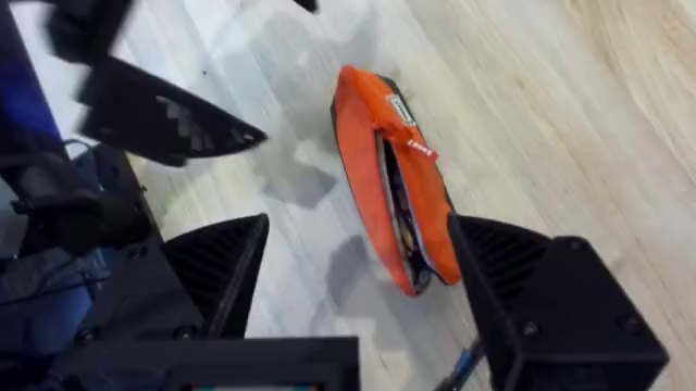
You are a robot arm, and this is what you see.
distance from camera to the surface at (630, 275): 38 cm
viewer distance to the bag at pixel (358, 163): 37 cm
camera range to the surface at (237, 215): 45 cm
